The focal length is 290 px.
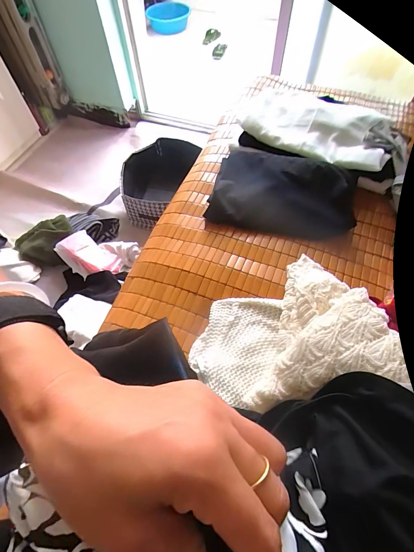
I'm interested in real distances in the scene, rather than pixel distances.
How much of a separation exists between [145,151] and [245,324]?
42.13 inches

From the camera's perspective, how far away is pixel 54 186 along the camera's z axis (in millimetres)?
1490

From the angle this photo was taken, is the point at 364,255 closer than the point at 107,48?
Yes

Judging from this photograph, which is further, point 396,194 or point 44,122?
point 44,122

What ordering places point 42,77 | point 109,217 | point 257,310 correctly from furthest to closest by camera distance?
point 42,77 > point 109,217 > point 257,310

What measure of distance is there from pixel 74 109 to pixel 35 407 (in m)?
1.815

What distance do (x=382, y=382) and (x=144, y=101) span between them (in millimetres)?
2248

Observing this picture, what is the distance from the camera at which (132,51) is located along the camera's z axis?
184.3 centimetres

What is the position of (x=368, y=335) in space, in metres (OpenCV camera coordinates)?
(0.230, 0.085, 0.420)

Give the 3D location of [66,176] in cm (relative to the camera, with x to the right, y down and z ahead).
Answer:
(-71.9, -50.8, 150.4)

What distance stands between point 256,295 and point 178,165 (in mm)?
1018

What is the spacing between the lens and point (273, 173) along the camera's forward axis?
0.634 m

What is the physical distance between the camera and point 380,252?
0.601m

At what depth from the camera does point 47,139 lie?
160.6 centimetres

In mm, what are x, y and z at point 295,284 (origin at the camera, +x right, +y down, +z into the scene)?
(157, 16, 523)

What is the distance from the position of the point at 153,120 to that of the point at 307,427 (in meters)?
1.593

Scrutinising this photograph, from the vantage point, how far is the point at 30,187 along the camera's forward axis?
1.369 meters

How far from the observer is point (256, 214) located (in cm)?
63.0

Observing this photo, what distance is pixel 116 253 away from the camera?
1118mm

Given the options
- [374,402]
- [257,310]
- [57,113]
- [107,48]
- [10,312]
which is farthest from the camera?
[107,48]

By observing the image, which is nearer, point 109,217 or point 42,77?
point 109,217

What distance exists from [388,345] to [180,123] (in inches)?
57.81

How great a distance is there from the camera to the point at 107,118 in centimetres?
153.2
